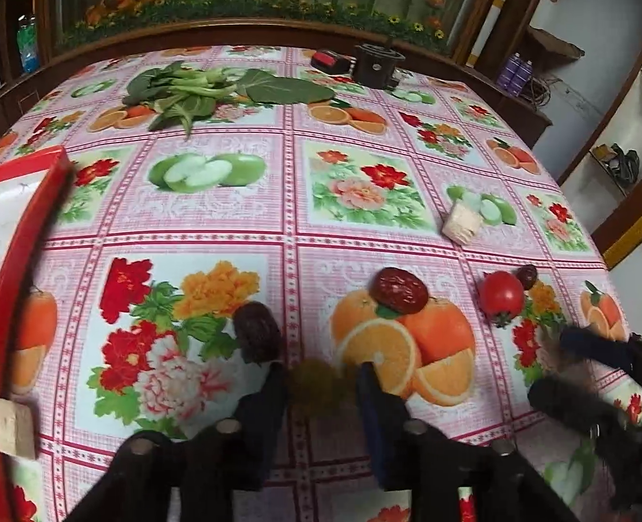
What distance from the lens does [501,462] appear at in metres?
0.053

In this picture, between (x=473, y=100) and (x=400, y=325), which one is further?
(x=473, y=100)

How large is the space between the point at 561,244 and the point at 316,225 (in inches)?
10.50

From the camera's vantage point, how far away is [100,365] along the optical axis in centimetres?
10.4

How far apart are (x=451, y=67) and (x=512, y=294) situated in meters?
1.300

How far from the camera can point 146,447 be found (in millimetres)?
57

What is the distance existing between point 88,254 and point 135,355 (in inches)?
3.04

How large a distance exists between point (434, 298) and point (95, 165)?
0.280 m

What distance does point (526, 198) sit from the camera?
0.889 ft

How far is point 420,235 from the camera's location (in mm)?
195

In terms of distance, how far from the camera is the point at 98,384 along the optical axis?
0.099 meters

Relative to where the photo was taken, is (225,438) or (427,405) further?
(427,405)

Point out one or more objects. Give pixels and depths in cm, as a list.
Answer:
- blurry olive-brown round fruit (317,389): 12.3 cm

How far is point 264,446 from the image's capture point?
0.068 metres

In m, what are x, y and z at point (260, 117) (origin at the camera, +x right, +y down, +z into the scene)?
(-0.056, -0.137, 0.250)

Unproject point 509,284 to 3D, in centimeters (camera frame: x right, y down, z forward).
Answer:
(11.5, 1.1, 15.1)

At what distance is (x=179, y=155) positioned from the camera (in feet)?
0.652

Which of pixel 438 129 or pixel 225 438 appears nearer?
pixel 225 438
